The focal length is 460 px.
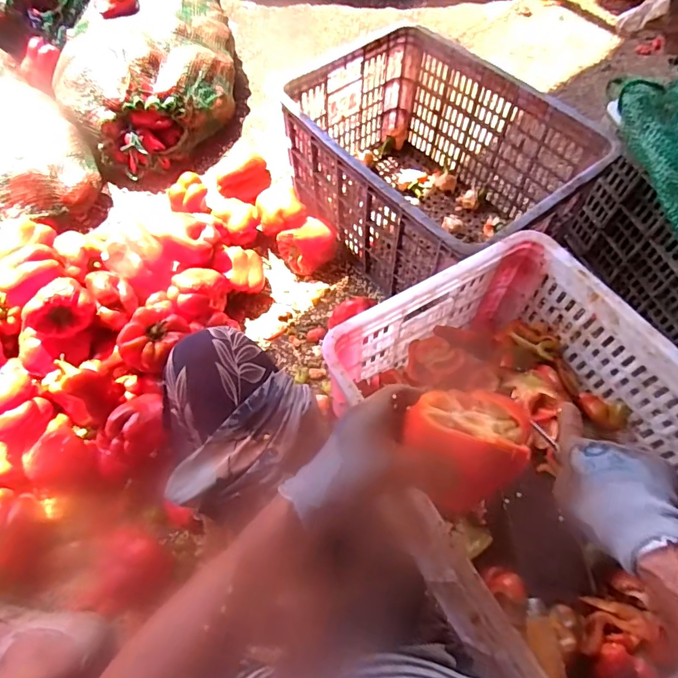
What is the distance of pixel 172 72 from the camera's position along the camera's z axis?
1042 mm

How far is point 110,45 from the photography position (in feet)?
3.35

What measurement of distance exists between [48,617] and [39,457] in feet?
0.77

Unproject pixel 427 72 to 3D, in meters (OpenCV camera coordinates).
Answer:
(0.188, -0.575, 0.977)

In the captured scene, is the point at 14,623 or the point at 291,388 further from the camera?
the point at 14,623

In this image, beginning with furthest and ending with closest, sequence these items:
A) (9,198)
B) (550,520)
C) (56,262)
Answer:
(9,198), (56,262), (550,520)

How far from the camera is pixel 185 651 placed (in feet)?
1.04

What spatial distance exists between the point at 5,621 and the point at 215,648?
53.9 centimetres

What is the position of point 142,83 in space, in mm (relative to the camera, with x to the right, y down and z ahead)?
(-462, -600, 1017)

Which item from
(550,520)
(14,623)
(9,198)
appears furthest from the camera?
(9,198)

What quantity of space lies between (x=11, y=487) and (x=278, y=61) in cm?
131.3

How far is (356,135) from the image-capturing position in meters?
1.10

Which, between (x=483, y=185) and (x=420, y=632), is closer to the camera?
(x=420, y=632)

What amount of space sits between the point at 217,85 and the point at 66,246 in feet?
1.93

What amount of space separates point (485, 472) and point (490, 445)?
22 mm

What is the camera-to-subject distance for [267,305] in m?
0.97

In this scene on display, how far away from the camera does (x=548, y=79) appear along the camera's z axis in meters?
1.28

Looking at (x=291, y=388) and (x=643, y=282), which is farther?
(x=643, y=282)

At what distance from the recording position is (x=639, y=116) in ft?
2.46

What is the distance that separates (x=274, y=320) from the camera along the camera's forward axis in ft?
3.10

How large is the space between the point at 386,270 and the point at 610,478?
1.829 ft

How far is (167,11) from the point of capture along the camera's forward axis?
1.12 meters

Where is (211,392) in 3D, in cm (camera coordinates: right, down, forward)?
(-11.9, 4.8, 42.2)
